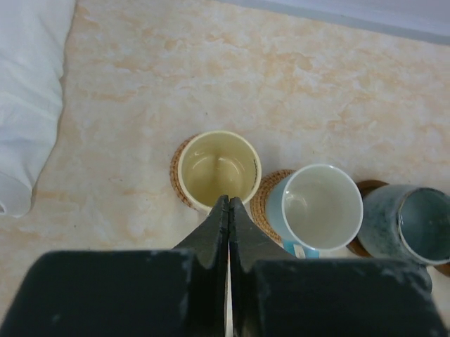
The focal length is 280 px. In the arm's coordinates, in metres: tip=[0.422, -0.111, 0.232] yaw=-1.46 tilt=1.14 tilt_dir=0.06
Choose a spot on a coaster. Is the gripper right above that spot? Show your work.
Coaster: pixel (268, 182)
Where the gripper would land: (214, 227)
Offset right in the picture ≈ 0.071 m
Offset up in the picture ≈ 0.059 m
Picture right, in the arm's axes = (cos(yaw), sin(yaw)) = (cos(-1.46), sin(-1.46)) = (0.111, -0.994)
Picture up, in the arm's axes = (-sin(yaw), cos(yaw)) = (0.994, 0.111)
Move = offset right * picture right + offset up * picture up = 0.071 * (0.111, -0.994) + 0.059 * (0.994, 0.111) = (0.067, -0.064) m
Target = tip + move = (0.422, -0.111) + (0.067, -0.064) = (0.489, -0.175) m
Length of the move = sqrt(0.067^2 + (-0.064)^2) = 0.093 m
Lined up (within 0.02 m)? 0.093 >= 0.02, so no
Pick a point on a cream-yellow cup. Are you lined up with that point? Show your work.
Cream-yellow cup: pixel (219, 164)
Where the gripper would land: (214, 227)
Offset right in the picture ≈ 0.006 m
Offset up in the picture ≈ 0.081 m
Picture right, in the arm's axes = (cos(yaw), sin(yaw)) = (cos(-1.46), sin(-1.46)) = (0.111, -0.994)
Picture up, in the arm's axes = (-sin(yaw), cos(yaw)) = (0.994, 0.111)
Move = offset right * picture right + offset up * picture up = 0.006 * (0.111, -0.994) + 0.081 * (0.994, 0.111) = (0.081, 0.003) m
Target = tip + move = (0.422, -0.111) + (0.081, 0.003) = (0.503, -0.108) m
Length of the move = sqrt(0.081^2 + 0.003^2) = 0.081 m
Lined up (within 0.02 m)? 0.081 >= 0.02, so no
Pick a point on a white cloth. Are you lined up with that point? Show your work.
White cloth: pixel (35, 26)
Where the gripper would land: (214, 227)
Offset right in the picture ≈ -0.226 m
Offset up in the picture ≈ 0.238 m
Picture right, in the arm's axes = (cos(yaw), sin(yaw)) = (cos(-1.46), sin(-1.46)) = (0.111, -0.994)
Picture up, in the arm's axes = (-sin(yaw), cos(yaw)) = (0.994, 0.111)
Move = offset right * picture right + offset up * picture up = -0.226 * (0.111, -0.994) + 0.238 * (0.994, 0.111) = (0.211, 0.251) m
Target = tip + move = (0.422, -0.111) + (0.211, 0.251) = (0.633, 0.140) m
Length of the move = sqrt(0.211^2 + 0.251^2) = 0.328 m
Lined up (within 0.02 m)? 0.328 >= 0.02, so no
